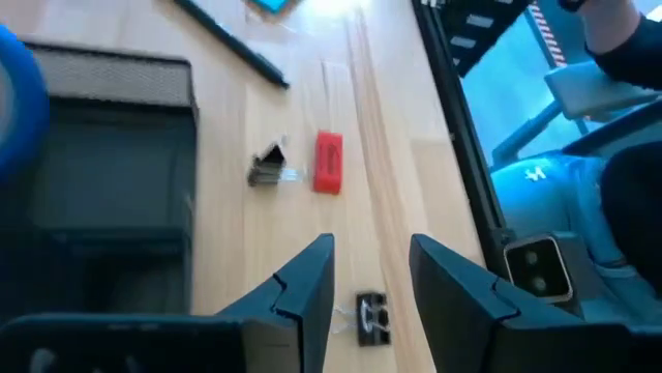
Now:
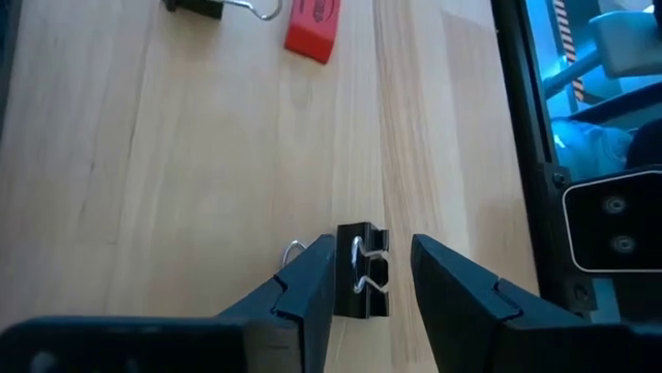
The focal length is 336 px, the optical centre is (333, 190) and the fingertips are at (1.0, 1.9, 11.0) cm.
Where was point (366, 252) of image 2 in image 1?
[373, 309]
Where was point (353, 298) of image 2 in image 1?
[367, 337]
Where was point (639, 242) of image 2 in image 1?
[548, 282]
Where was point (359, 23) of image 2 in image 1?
[355, 162]
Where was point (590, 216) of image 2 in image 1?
[519, 265]
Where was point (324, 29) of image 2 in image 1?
[334, 176]
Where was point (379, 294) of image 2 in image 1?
[384, 332]
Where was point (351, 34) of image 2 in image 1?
[351, 174]
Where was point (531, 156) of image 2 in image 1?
[484, 226]
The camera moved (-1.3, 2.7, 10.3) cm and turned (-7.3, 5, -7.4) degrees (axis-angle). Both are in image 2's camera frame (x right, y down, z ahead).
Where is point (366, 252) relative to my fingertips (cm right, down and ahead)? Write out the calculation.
In image 1: (373, 309)
Lens distortion: small
Corrected for the turn = (373, 309) rotated by (7.3, -5, 7.4) degrees = (330, 264)
Disparity in x = 330 - 366 = -36 px
Pixels from centre = 330 - 333 = -3 px
Depth = (focal length × move right - pixels from centre × move ahead) / disparity = (336 × (-1.3) - (-3) × 10.3) / (-36) = (-436.8 - (-30.9)) / (-36) = -405.9 / (-36) = 11.3 cm
Right of the camera = (x - centre x) × depth / focal length = (366 - 333) × 11.3 / 336 = 1.1 cm
Down from the camera = (y - centre y) × depth / focal length = (252 - 190) × 11.3 / 336 = 2.1 cm
From the fingertips = (right, down, depth) - fingertips = (1.1, 2.1, 11.3) - (1.0, 1.9, 11.0) = (0.1, 0.2, 0.3) cm
Between the fingers? yes
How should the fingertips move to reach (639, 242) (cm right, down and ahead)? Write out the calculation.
In image 1: (548, 282)
Lens distortion: small
Corrected for the turn = (548, 282) rotated by (7.3, -5, 7.4) degrees = (494, 257)
Disparity in x = 494 - 639 = -145 px
Pixels from centre = 494 - 333 = 161 px
Depth = (focal length × move right - pixels from centre × move ahead) / disparity = (336 × (-1.3) - 161 × 10.3) / (-145) = (-436.8 - 1658.3) / (-145) = -2095.1 / (-145) = 14.4 cm
Right of the camera ≈ 13.3 cm
Down from the camera ≈ 2.3 cm
From the fingertips = (right, down, depth) - fingertips = (13.3, 2.3, 14.4) - (1.0, 1.9, 11.0) = (12.3, 0.4, 3.4) cm
Between the fingers? no
